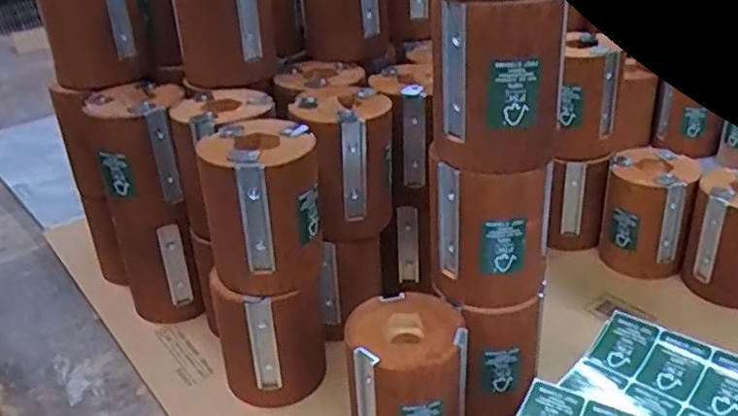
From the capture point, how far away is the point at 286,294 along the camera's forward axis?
0.46 meters

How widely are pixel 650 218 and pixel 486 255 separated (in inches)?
10.02

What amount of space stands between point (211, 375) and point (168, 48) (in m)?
0.34

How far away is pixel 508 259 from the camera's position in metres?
0.43

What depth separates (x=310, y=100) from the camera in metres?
0.52

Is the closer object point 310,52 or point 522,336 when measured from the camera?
point 522,336

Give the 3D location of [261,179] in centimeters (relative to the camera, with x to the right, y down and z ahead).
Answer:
(-7.0, -1.9, 42.6)

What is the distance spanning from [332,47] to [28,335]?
396 millimetres

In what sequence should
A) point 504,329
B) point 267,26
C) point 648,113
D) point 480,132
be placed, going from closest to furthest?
point 480,132 → point 504,329 → point 267,26 → point 648,113

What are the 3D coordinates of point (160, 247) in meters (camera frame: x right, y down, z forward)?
(-0.183, 0.034, 0.576)

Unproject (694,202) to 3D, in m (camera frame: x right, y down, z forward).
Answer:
(0.291, -0.005, 0.586)

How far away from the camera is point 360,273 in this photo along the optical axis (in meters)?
0.56

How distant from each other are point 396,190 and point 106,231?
29.2 centimetres

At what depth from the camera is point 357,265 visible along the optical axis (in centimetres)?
55.5

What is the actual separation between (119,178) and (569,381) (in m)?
0.39

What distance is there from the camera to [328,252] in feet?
1.74

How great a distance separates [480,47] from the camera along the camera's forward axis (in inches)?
14.58

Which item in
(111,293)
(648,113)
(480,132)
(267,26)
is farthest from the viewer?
(648,113)

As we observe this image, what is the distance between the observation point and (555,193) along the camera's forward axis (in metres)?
0.65

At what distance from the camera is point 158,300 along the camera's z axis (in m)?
0.60

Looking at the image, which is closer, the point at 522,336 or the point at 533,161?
the point at 533,161

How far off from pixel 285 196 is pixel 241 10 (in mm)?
195

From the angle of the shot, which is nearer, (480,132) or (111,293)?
(480,132)
